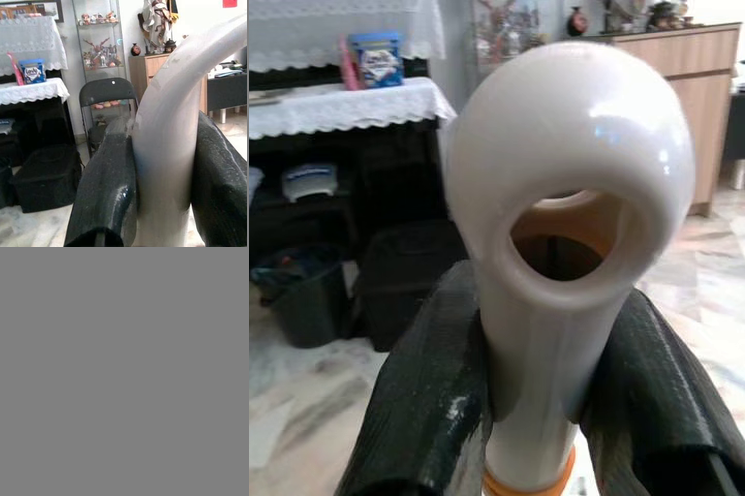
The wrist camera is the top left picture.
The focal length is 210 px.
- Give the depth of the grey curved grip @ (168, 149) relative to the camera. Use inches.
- 2.4 in
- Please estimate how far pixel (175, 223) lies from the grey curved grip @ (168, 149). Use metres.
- 0.034 m
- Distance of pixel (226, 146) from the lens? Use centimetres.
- 7.0 cm
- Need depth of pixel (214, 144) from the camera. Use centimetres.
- 6.8 cm
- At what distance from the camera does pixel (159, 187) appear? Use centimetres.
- 6.8 cm
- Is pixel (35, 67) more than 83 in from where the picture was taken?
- no
